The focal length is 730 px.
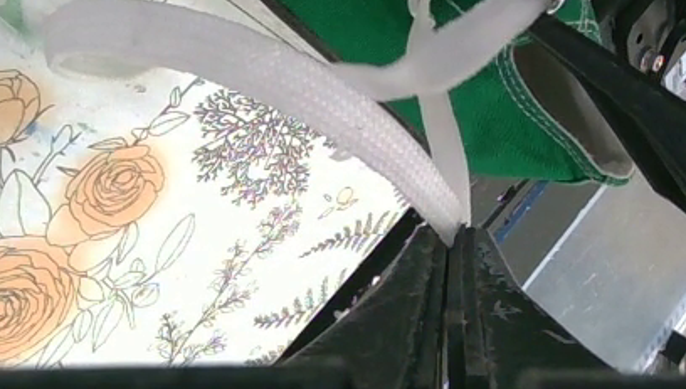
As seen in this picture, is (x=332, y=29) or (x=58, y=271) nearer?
(x=332, y=29)

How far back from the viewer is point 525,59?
0.736ft

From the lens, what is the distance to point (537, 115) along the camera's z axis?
0.237 meters

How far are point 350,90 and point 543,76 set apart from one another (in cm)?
13.2

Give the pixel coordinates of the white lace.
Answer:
[256, 68]

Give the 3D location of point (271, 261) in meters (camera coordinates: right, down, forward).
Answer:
(-0.024, 0.024, 0.270)

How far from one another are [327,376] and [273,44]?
89 millimetres

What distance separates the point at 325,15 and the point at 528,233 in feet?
0.783

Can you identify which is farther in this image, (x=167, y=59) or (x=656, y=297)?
(x=656, y=297)

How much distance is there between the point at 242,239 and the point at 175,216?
3.0cm

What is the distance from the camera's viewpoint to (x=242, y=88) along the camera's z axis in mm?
119

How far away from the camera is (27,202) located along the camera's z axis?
19.9 cm

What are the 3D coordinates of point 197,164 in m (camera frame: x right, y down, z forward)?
(-0.042, -0.009, 0.227)

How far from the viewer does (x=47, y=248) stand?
20.9 cm

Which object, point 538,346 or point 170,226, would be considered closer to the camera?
point 538,346

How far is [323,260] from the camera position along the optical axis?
0.951 ft

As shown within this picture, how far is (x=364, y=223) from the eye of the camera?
11.56 inches

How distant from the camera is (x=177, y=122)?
0.215 metres
